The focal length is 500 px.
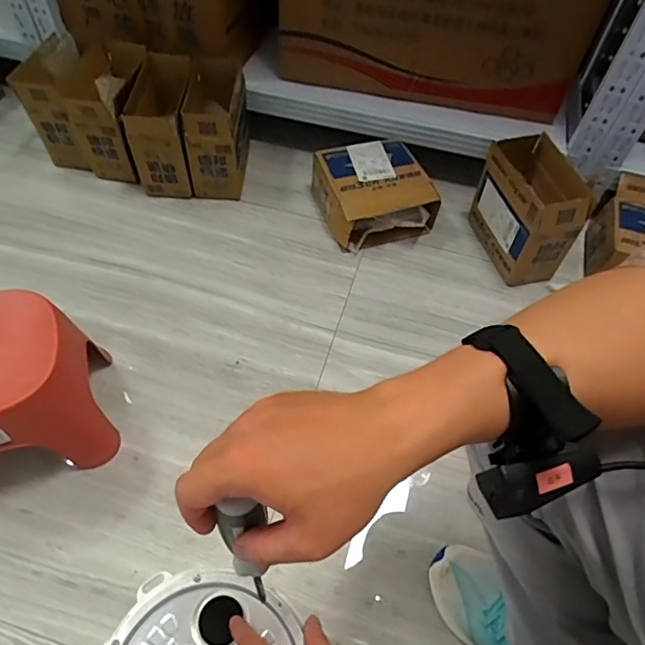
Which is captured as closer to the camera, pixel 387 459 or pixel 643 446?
pixel 387 459

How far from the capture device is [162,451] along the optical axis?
0.76 m

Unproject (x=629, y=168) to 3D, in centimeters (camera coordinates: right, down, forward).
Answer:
(60.2, -30.2, 99.0)

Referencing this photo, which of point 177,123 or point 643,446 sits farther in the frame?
point 177,123

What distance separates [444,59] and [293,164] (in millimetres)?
393

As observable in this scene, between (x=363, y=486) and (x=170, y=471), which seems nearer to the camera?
(x=363, y=486)

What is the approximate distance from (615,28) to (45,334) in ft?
4.34

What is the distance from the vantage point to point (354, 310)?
937mm

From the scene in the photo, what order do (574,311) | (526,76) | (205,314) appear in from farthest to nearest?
(526,76) → (205,314) → (574,311)

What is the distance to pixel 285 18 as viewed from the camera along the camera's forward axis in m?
1.05

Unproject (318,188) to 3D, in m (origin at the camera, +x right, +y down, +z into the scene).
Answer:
(-0.009, -0.281, 1.062)

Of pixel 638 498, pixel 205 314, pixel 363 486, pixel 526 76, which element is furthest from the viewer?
pixel 526 76

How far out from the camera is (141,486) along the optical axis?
72.7 cm

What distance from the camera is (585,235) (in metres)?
1.06

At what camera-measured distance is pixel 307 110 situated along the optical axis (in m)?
1.14

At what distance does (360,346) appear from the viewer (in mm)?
884

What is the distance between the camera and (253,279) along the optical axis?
971 mm

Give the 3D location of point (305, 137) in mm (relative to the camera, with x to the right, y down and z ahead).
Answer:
(-41, -447, 1218)

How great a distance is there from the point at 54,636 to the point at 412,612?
447 millimetres

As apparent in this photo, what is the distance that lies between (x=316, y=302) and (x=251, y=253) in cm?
17.8

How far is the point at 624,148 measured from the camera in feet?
3.18

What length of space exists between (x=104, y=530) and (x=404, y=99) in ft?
3.32

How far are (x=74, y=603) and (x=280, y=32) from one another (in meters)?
1.09
